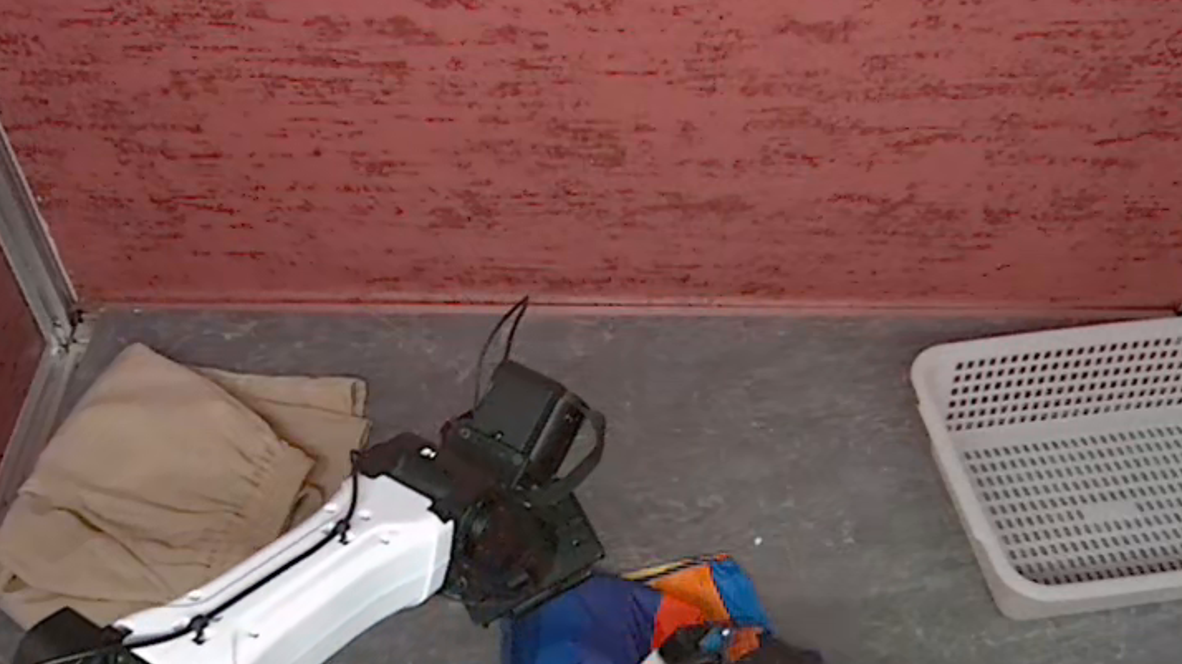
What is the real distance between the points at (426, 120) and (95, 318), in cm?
43.1
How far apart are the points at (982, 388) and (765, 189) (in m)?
0.276
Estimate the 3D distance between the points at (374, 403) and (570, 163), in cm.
29.6
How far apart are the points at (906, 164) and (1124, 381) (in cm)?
28.8
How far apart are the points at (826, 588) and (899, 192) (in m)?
0.398
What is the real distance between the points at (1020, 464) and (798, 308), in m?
0.282
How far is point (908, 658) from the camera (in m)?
0.989
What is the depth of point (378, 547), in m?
0.592
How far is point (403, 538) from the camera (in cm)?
60.4
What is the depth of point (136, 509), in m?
1.030
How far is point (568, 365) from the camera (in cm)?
120.1
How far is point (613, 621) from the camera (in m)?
0.927
